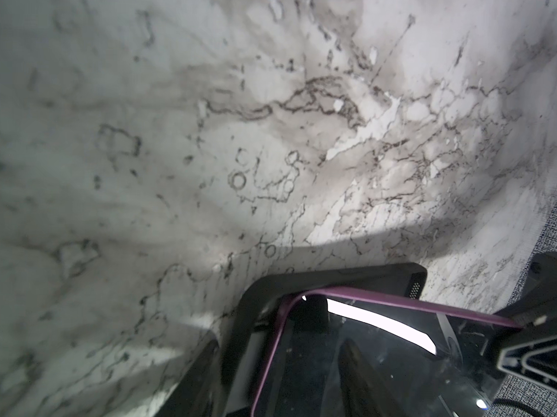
the point at x=203, y=306 z-depth (inches):
3.4
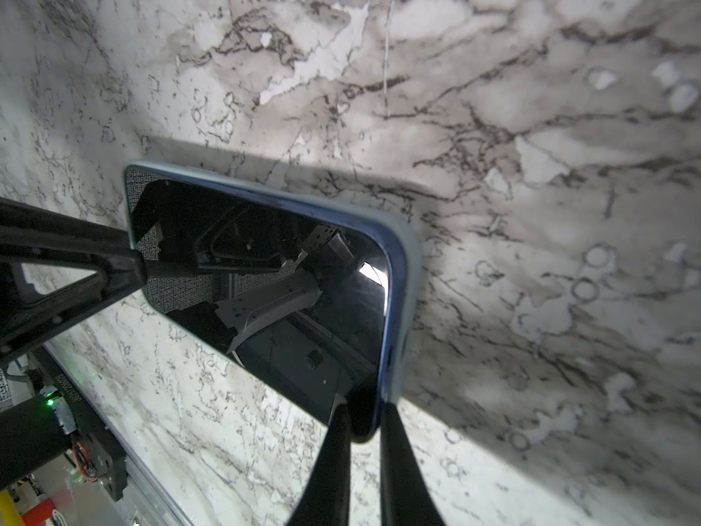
the point at x=437, y=22 z-depth (inches):
2.8
